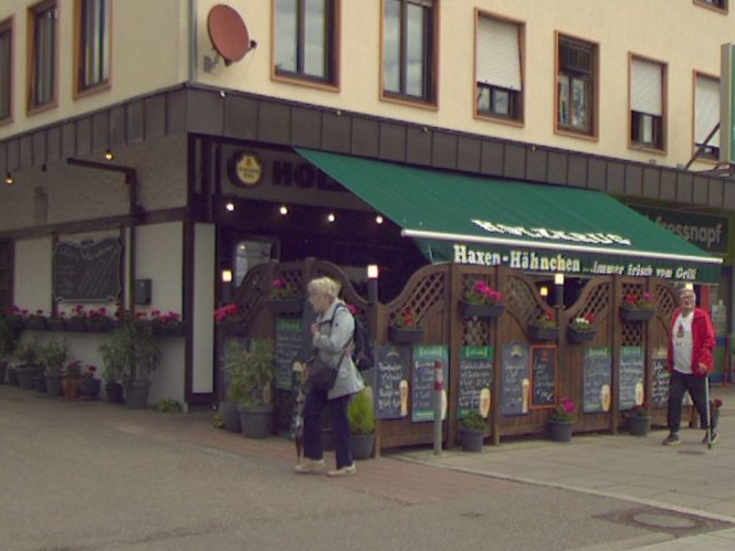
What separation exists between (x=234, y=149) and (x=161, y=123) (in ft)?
7.42

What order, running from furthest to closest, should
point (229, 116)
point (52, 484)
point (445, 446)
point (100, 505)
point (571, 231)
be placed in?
point (571, 231) > point (229, 116) > point (445, 446) > point (52, 484) > point (100, 505)

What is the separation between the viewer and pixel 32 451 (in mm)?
10269

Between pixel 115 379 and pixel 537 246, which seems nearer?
pixel 537 246

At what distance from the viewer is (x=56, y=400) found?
589 inches

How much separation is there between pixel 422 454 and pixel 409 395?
589 mm

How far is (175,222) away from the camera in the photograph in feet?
46.7

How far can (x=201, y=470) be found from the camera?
31.2 ft

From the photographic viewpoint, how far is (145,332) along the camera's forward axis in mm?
14539

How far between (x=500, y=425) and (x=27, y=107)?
10268 millimetres

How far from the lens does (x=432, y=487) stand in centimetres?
904

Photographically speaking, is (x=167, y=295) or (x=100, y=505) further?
(x=167, y=295)

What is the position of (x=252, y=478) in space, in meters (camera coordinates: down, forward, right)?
(1.65, 9.14, -0.97)

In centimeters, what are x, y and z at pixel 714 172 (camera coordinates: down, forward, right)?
(-163, 1842, 576)

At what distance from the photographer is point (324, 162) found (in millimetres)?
12509

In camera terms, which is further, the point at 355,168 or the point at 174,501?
the point at 355,168

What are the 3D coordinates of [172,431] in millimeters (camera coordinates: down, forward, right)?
(1652, 11954, -2143)

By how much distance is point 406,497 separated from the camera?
859 centimetres

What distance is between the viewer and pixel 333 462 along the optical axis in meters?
10.1

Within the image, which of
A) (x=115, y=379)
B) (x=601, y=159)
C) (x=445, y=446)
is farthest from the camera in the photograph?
(x=601, y=159)

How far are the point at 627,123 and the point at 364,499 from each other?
13669 mm

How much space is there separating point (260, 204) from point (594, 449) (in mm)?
5646

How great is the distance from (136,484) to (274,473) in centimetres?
128
